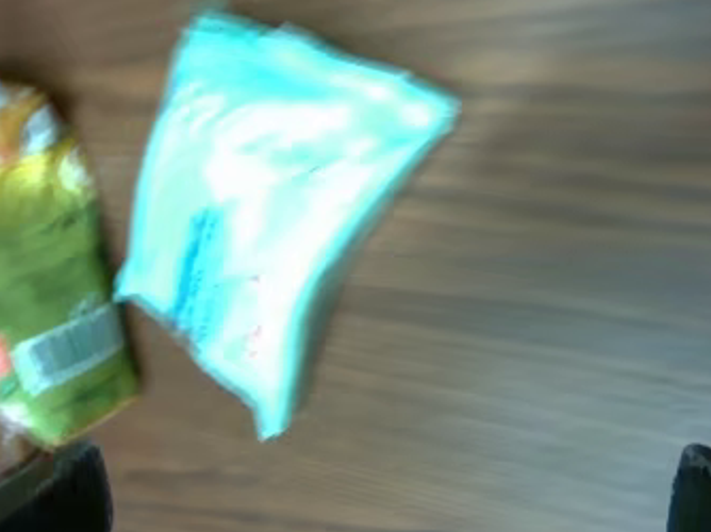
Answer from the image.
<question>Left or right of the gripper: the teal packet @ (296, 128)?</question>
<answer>Left</answer>
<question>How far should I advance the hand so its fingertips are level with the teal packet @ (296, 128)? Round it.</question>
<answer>Approx. 11 cm</answer>
